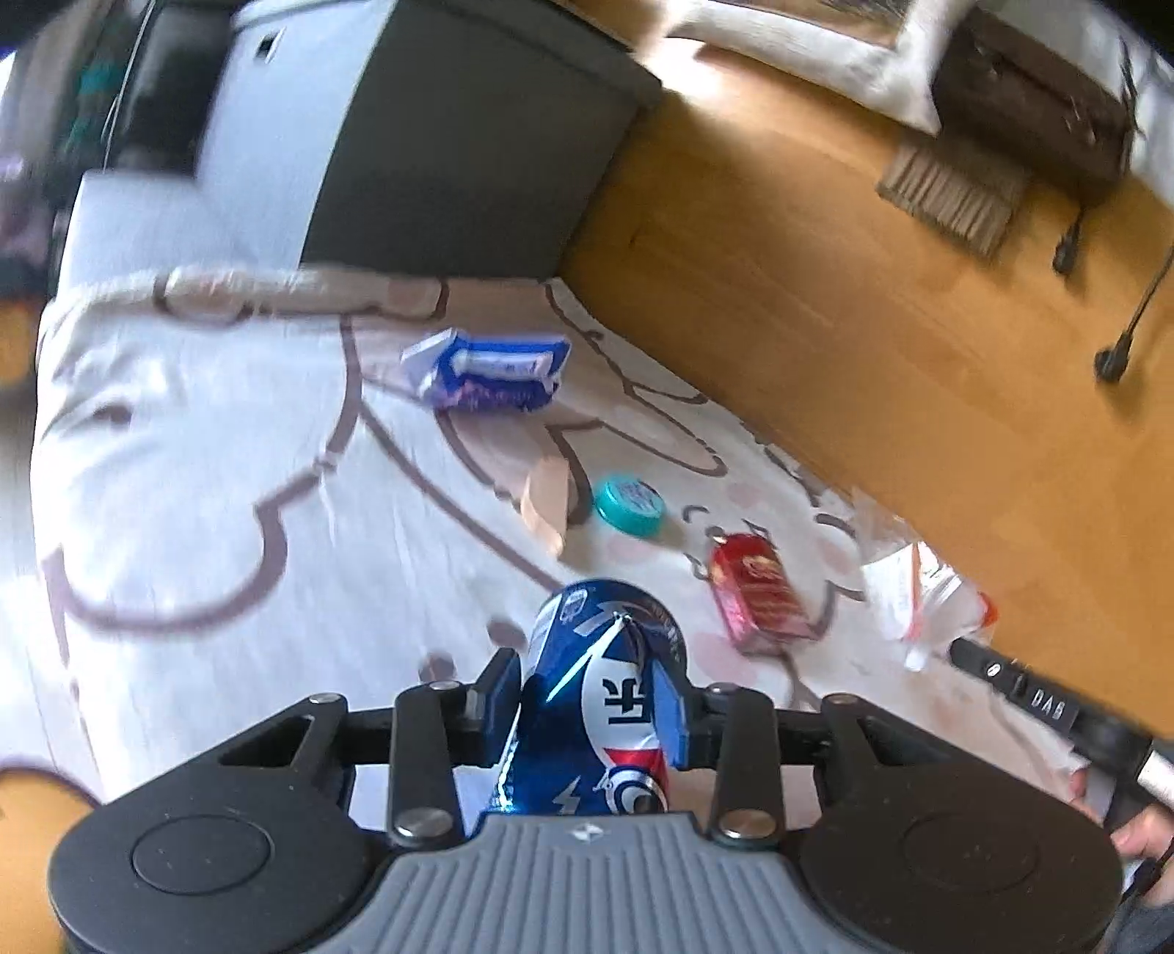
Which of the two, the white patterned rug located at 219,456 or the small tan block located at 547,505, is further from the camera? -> The small tan block.
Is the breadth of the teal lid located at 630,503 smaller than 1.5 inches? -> Nope.
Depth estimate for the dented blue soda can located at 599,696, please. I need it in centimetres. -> 12.9 centimetres.
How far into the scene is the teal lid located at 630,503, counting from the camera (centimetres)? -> 36.5 centimetres.
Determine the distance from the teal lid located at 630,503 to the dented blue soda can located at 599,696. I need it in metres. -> 0.245 metres.
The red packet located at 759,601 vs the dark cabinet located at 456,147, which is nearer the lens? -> The red packet.
